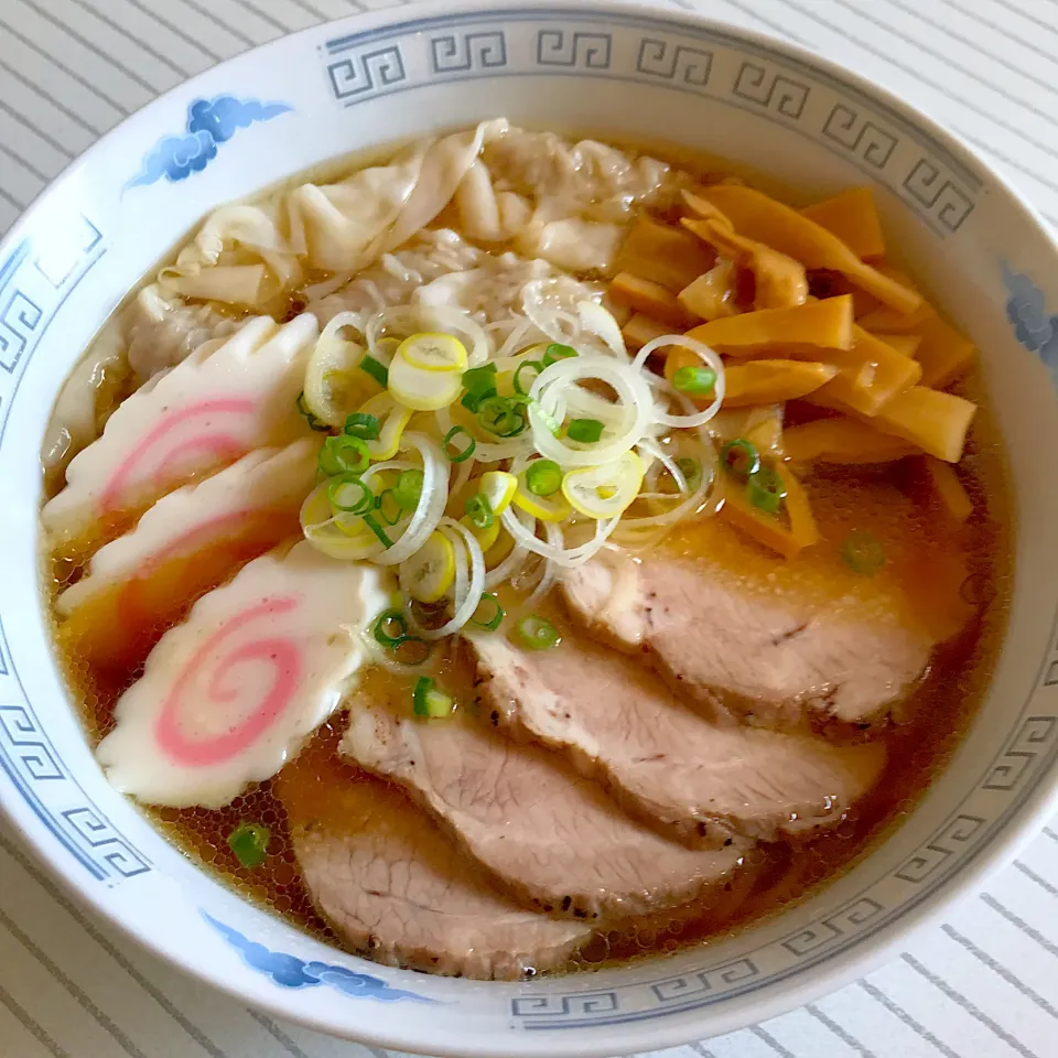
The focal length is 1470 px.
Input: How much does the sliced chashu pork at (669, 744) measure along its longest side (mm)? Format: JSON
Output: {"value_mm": 68}
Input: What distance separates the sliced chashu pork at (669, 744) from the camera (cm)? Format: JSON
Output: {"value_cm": 25.5}
